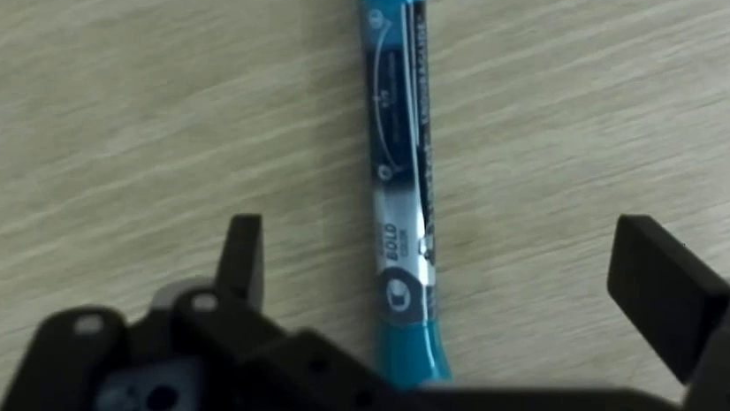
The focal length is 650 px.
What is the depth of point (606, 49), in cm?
16.9
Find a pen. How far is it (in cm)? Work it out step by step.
Location: (398, 128)
Endpoints: (371, 167), (431, 163)
Apparent span = √((431 − 371)² + (167 − 163)²) = 60 px
Actual span ≈ 1.5 cm
Distance = focal length × actual span ÷ apparent span = 650 × 1.5 ÷ 60 = 16.2 cm
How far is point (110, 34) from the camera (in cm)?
15.9
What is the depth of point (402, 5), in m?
0.152
